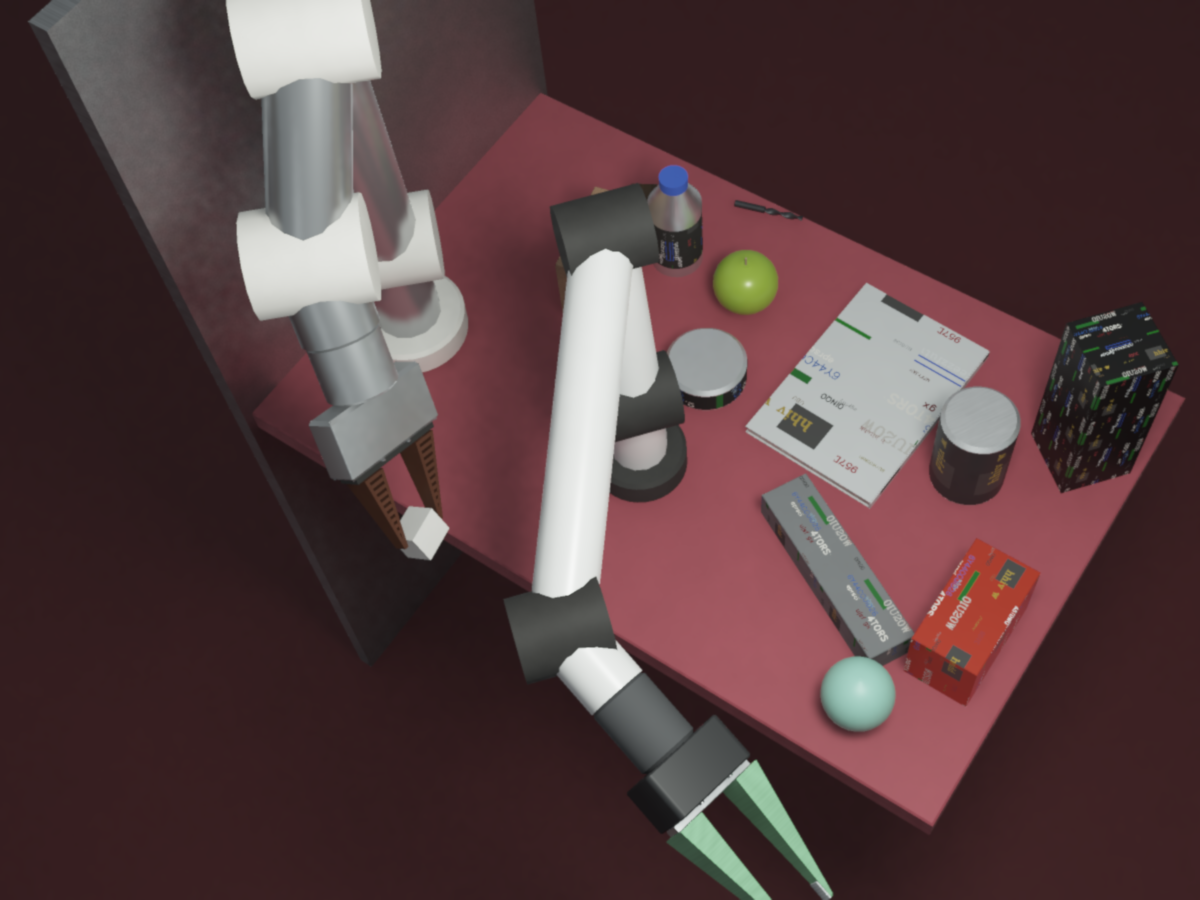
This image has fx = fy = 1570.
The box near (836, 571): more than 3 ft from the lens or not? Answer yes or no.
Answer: Yes.
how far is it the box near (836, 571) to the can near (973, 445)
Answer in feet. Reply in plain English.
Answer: Measured point to point, the box near (836, 571) and the can near (973, 445) are 0.6 ft apart.
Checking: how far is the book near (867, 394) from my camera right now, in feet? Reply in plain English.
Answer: The book near (867, 394) is at a depth of 5.3 ft.
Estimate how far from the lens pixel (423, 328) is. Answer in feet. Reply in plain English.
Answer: The estimated depth of pixel (423, 328) from the camera is 5.4 ft.
